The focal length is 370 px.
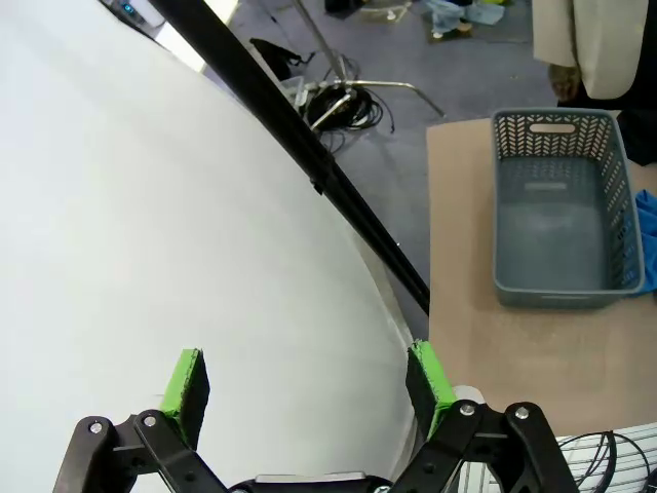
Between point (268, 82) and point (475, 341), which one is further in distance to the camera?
point (475, 341)

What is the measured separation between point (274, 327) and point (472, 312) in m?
0.336

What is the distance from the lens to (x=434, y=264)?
0.627m

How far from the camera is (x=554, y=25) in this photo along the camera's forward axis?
61.2 cm

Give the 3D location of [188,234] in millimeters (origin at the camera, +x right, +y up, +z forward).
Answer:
(-210, 21, 538)

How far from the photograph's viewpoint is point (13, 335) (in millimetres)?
224

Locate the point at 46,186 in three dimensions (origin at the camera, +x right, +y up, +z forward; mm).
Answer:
(-306, 67, 321)

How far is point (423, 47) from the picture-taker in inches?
79.60

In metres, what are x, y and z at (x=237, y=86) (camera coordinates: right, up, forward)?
(-0.087, 0.157, 0.333)

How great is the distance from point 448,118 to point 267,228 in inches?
52.86

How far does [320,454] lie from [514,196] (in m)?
0.570

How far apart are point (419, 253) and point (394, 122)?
0.762 m

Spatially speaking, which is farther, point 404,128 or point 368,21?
point 368,21

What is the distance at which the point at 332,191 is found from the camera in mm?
506

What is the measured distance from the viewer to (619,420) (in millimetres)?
398

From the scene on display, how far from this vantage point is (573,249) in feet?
1.728

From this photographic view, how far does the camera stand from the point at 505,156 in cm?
62.8

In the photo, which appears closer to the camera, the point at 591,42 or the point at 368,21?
the point at 591,42

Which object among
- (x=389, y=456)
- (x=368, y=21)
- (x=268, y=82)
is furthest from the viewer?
(x=368, y=21)

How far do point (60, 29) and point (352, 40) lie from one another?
2256 mm

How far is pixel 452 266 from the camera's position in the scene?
24.11 inches

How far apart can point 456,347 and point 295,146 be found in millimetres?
395

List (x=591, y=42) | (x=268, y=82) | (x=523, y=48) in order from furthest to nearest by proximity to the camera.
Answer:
1. (x=523, y=48)
2. (x=591, y=42)
3. (x=268, y=82)
